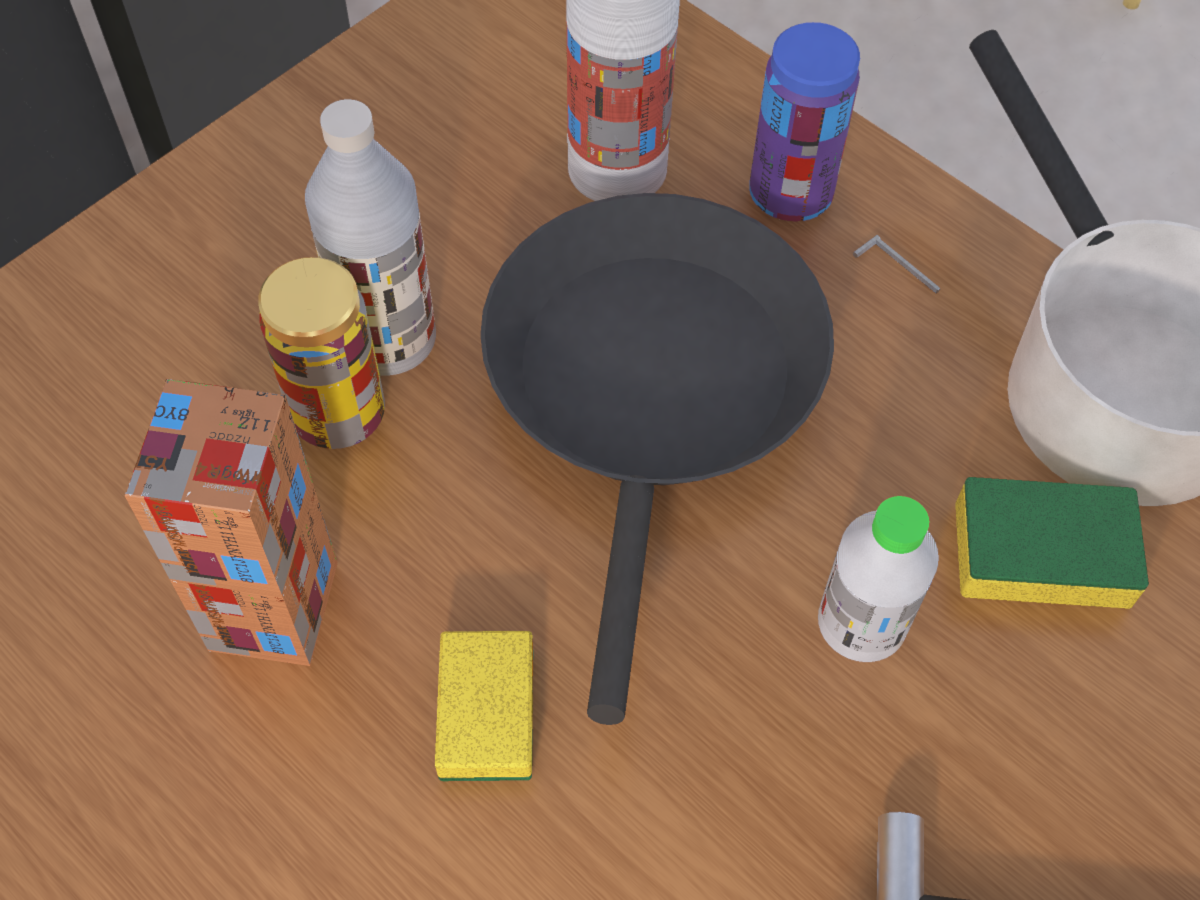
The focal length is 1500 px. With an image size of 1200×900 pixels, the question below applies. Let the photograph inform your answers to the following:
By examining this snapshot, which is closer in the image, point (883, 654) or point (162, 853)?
point (162, 853)

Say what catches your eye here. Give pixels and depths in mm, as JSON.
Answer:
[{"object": "pan", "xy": [653, 364], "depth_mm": 1056}]

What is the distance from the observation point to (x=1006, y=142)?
2395 millimetres

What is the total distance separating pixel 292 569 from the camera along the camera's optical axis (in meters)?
0.867

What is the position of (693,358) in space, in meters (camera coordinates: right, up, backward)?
(0.066, 0.064, -1.059)

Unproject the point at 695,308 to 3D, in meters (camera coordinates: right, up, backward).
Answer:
(0.069, 0.102, -1.081)

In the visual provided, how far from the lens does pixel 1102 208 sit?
2.328m

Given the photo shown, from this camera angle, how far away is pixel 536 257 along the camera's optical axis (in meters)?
1.067

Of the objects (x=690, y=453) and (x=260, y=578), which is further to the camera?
(x=690, y=453)

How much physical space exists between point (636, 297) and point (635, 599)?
0.883 feet

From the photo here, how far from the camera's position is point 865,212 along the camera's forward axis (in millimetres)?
1133

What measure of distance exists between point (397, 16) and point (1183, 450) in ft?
2.303

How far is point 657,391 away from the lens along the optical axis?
1045mm

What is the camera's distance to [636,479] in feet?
3.155

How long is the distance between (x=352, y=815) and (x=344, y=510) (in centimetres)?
20.7

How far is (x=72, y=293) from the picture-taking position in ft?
3.565

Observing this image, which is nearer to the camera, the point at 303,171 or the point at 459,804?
the point at 459,804

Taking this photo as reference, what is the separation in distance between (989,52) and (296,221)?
515 mm
